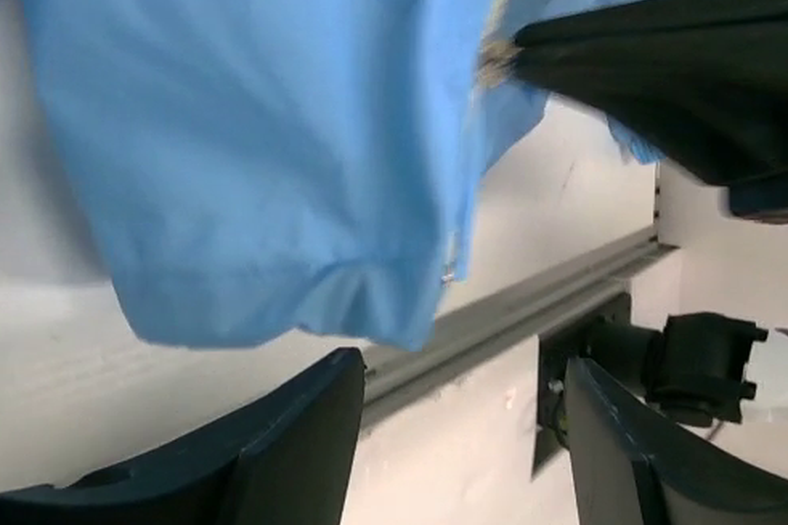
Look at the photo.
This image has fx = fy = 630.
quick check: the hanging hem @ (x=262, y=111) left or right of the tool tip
Left

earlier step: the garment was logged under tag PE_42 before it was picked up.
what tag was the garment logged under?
it was logged under PE_42.

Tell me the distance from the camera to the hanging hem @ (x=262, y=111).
Approximately 0.138 m

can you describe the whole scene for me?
a piece of blue cloth hangs down in front of a white surface with a metal rail along its edge. two dark gripper fingers reach in from the bottom, and another dark tapered piece comes in from the upper right by the cloth. there's also a black mechanical part on the right side.

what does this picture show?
a wrist or gripper camera view of blue fabric hanging over a white surface, with dark gripper fingers at the bottom and another dark pointed tool at the upper right.

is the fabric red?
no, it's blue.

